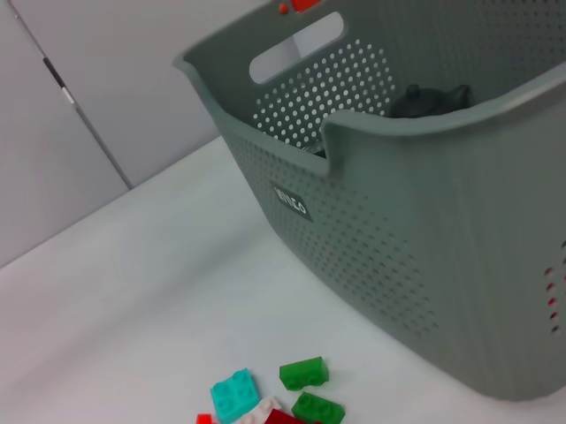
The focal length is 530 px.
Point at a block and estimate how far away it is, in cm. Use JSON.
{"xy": [234, 395], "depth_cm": 38.6}
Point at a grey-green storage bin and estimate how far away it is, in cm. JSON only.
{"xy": [429, 220], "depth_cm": 23.6}
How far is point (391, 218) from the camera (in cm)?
26.2
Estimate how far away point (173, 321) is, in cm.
49.6
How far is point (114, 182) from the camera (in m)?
0.780
